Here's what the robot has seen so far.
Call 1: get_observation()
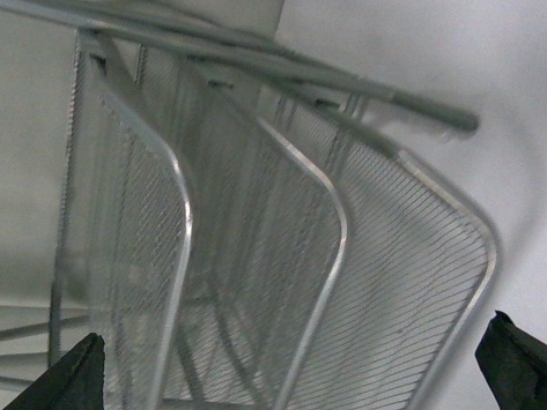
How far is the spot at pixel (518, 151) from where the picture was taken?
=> 23.1 cm.
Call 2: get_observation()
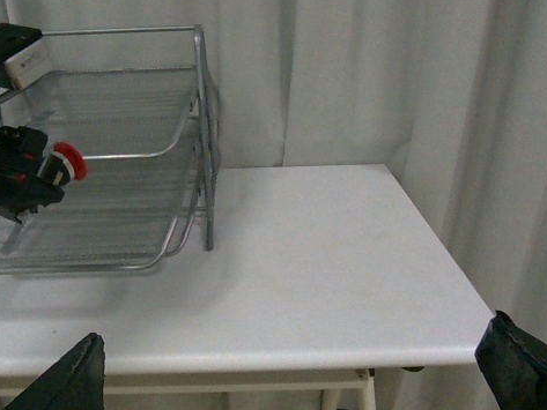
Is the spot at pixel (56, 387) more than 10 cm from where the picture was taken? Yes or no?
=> No.
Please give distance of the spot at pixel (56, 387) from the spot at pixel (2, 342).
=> 45.9 cm.
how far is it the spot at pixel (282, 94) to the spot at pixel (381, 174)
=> 22.3 cm.
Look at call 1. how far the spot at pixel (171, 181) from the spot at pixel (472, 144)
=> 17.3 cm.
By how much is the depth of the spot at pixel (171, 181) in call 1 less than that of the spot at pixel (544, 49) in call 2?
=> 53.3 cm.
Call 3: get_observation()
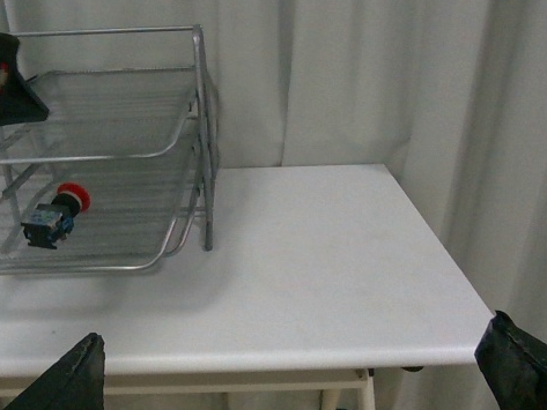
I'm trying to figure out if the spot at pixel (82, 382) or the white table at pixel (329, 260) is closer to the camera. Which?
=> The spot at pixel (82, 382).
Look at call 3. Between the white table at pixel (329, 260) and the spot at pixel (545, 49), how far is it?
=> 42.9 cm.
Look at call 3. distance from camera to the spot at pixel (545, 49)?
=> 68.2 cm.
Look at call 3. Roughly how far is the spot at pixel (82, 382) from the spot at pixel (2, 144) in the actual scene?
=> 60.0 cm.
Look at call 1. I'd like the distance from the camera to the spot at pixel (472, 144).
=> 25.4 cm.
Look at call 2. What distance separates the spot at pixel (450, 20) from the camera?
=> 69.5 cm.
